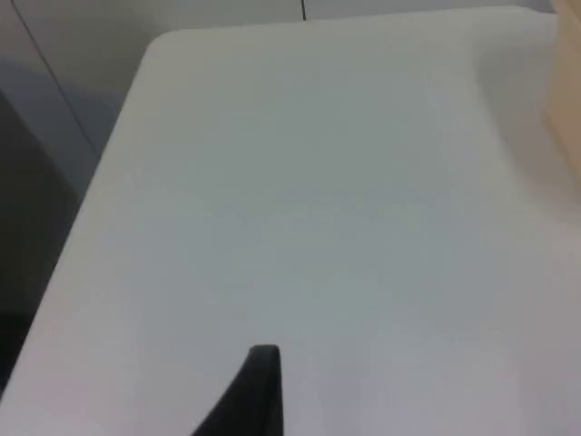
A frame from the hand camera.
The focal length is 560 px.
From where this photo was taken, how far away is the spot at column 206, row 296?
=> 477 millimetres.
From where this photo was taken, how far away is the box at column 565, row 117?
=> 528 millimetres.
From where this photo was taken, how far away is the spot at column 566, row 190?
=> 508 millimetres.
